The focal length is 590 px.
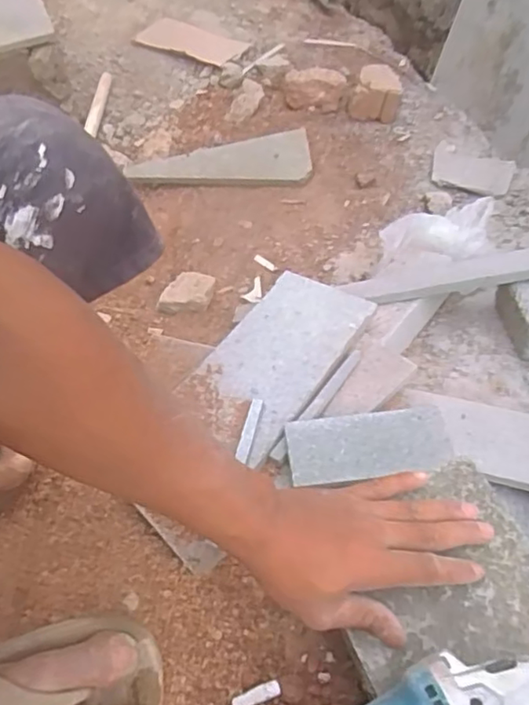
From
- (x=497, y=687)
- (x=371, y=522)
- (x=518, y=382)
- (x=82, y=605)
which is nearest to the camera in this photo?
(x=497, y=687)

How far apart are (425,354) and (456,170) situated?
14.97 inches

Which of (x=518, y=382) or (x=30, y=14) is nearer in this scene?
(x=518, y=382)

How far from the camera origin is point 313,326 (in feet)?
2.153

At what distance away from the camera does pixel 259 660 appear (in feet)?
1.580

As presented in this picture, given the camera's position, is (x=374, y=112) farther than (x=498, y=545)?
Yes

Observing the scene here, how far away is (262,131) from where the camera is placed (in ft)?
3.297

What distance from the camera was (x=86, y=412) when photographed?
31.5 centimetres

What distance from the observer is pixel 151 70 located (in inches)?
43.66

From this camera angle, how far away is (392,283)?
70.6 centimetres

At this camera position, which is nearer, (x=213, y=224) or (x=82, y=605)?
(x=82, y=605)

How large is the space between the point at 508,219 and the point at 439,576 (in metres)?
0.610

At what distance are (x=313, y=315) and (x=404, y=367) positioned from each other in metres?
0.117

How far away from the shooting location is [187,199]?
0.892 m

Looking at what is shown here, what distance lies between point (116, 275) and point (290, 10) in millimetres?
1128

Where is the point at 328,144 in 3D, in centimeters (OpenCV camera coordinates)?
(10.8, -35.4, 98.3)

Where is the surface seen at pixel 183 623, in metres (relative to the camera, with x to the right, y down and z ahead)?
(-0.066, 0.220, 0.497)

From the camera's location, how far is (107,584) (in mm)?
526

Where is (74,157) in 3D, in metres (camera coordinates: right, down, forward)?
(-0.112, -0.115, 0.342)

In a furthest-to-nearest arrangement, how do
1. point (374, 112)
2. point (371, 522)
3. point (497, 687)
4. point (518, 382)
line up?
1. point (374, 112)
2. point (518, 382)
3. point (371, 522)
4. point (497, 687)

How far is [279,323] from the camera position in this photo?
0.667m

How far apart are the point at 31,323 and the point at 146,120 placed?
32.94 inches

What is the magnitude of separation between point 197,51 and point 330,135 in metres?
0.350
